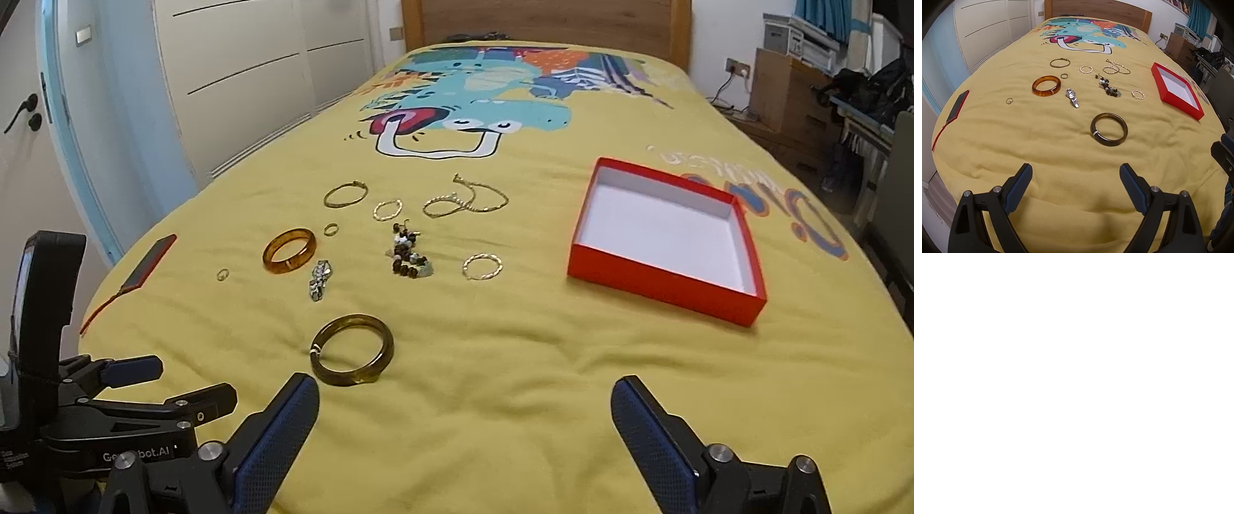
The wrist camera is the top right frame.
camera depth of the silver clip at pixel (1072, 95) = 27 centimeters
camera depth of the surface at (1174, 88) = 34 centimeters
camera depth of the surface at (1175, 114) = 25 centimeters
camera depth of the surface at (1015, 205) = 7 centimeters
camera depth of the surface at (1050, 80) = 30 centimeters
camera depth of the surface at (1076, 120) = 24 centimeters
